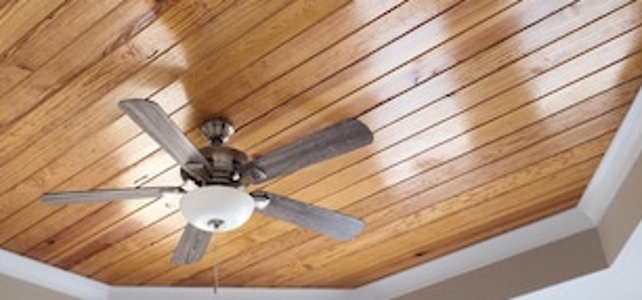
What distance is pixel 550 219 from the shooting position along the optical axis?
326 centimetres

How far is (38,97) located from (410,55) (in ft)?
3.35

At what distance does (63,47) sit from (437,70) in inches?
39.1

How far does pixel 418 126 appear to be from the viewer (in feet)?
8.66

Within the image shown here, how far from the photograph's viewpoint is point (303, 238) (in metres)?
3.21

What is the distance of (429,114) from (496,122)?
0.22 m

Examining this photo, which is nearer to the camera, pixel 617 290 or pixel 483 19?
pixel 483 19

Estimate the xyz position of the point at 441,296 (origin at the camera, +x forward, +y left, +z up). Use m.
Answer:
(3.50, -0.46, -0.56)

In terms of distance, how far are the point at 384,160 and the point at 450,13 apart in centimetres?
71

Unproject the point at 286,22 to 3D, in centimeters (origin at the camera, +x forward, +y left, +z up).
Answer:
(219, 9, 32)

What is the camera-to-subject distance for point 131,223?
2975 millimetres

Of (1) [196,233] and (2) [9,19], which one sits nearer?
(2) [9,19]

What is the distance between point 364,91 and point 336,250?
1039 mm

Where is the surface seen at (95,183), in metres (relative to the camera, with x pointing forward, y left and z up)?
(2.81, 0.73, -0.11)

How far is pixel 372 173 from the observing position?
287cm

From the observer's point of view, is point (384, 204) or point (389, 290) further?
point (389, 290)

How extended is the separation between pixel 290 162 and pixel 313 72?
255mm

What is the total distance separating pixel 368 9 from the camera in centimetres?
217

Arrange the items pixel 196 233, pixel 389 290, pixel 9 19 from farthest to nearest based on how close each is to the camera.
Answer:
pixel 389 290, pixel 196 233, pixel 9 19

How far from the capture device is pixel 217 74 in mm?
2342

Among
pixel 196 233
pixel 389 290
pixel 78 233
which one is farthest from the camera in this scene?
pixel 389 290

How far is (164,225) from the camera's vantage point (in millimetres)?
3016

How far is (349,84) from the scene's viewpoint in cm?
243
